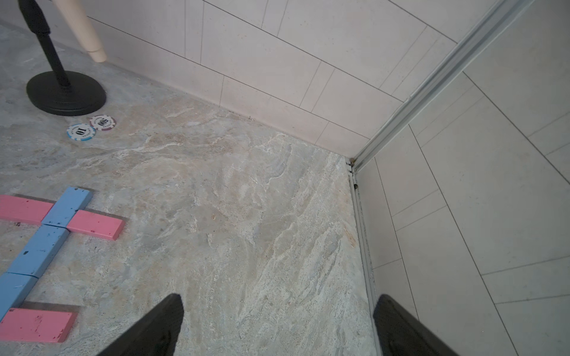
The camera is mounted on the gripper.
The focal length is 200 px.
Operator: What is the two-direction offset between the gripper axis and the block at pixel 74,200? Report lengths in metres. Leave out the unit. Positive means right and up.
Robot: [-0.314, -0.066]
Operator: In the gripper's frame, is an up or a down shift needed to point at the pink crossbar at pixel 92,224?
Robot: down
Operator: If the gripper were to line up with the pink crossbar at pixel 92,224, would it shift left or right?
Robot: left
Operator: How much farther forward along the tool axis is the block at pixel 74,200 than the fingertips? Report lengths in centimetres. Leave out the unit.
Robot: 20.2
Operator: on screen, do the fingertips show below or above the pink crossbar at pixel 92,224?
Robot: below
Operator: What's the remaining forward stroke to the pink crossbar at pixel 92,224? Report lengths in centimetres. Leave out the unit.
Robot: 18.0
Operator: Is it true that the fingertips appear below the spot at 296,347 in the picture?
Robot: no
